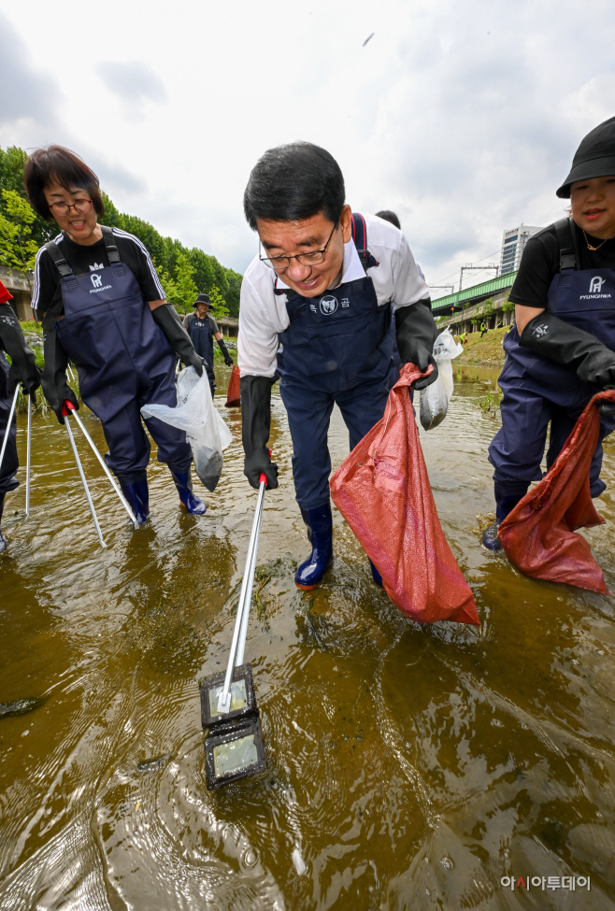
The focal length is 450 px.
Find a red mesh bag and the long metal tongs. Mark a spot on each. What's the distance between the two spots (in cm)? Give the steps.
Red mesh bag: at (402, 515), depth ≈ 112.1 cm
Long metal tongs: at (244, 603), depth ≈ 97.5 cm
Difference in the image plane ≈ 40.9 cm
Depth difference = 112.1 - 97.5 = 14.6 cm
Straight-line distance = sqrt(difference in the image plane^2 + depth difference^2) = sqrt(40.9^2 + 14.6^2) = 43.4 cm
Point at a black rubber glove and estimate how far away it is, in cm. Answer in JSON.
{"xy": [257, 430], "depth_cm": 142.6}
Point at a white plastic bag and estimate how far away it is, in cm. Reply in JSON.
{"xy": [196, 424], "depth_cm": 170.1}
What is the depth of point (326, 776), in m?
0.934
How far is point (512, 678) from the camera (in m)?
1.124
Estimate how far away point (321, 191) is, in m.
1.042
